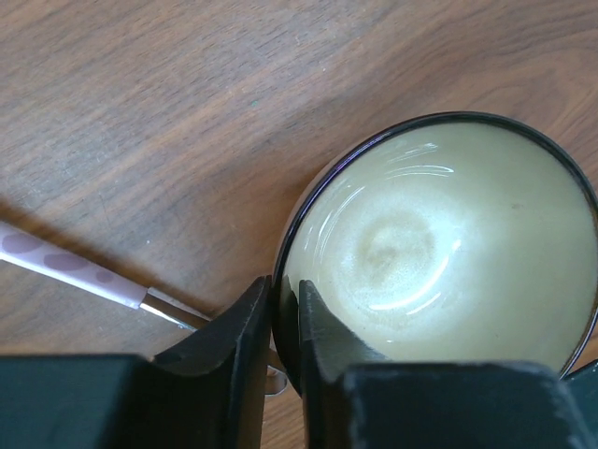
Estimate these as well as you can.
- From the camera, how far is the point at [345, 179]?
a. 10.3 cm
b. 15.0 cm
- b
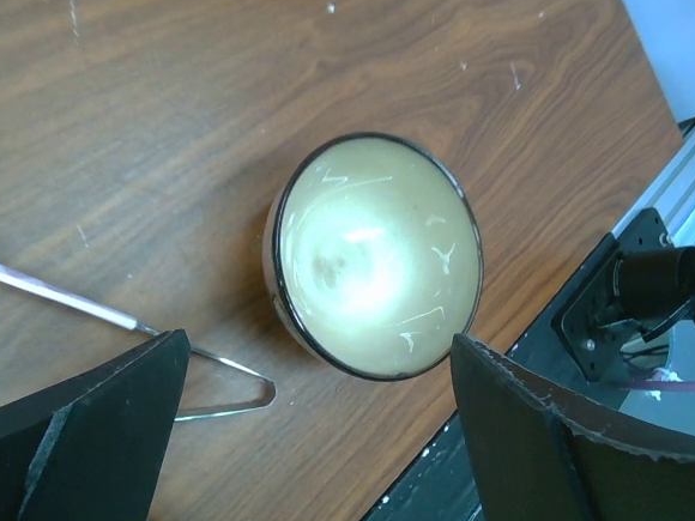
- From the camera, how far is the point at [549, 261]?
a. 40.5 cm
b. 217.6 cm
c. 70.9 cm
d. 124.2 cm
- a
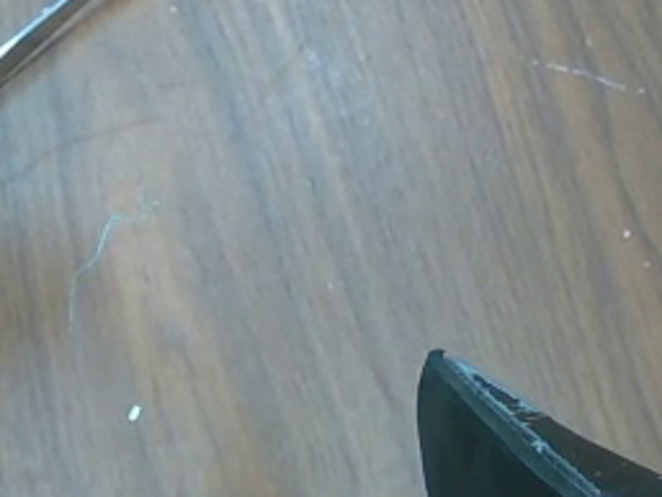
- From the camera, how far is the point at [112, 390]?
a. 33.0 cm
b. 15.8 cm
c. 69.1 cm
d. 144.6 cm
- a
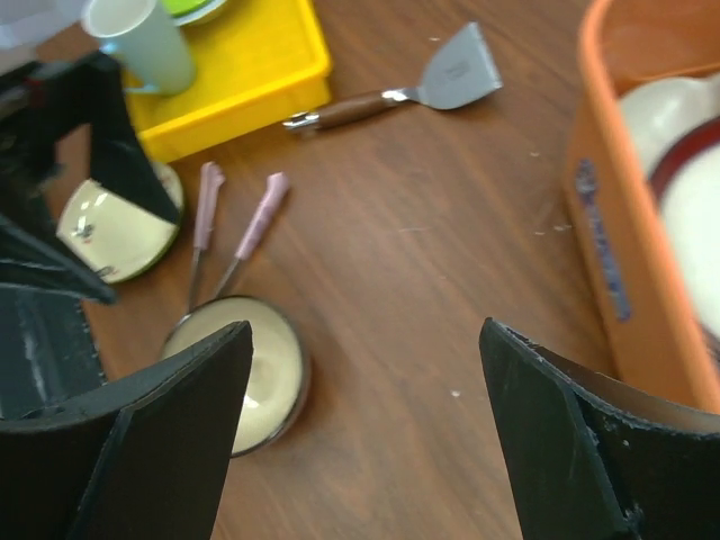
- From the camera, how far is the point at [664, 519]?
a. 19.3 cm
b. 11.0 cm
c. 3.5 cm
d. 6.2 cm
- d
